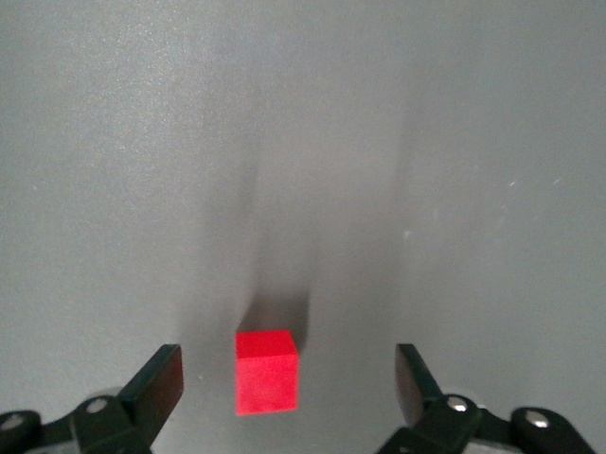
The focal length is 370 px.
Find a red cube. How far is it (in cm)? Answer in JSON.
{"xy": [266, 354], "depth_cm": 20.5}
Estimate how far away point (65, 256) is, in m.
0.206
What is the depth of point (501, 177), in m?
0.251
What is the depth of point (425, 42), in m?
0.228
